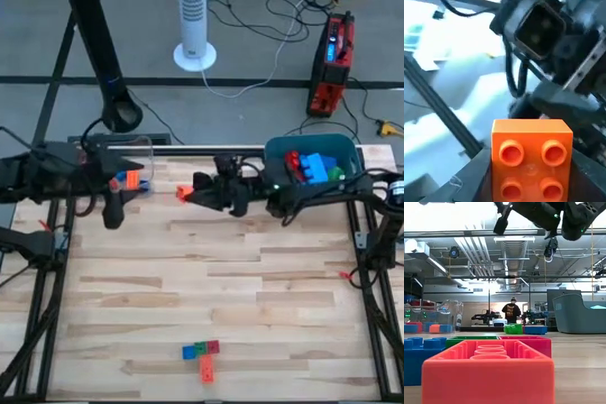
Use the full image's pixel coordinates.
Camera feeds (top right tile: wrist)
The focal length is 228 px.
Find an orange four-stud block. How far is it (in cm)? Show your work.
Position in the image: (531, 162)
Edges: (491, 161), (570, 161)
Size in pixels = 570 - 491 = 79 px
True size ≈ 3.2 cm
Depth = focal length · true size / size in pixels = 228 · 3.2 / 79 = 9.2 cm
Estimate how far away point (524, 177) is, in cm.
9.3
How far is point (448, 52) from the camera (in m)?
2.80
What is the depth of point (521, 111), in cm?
22.4
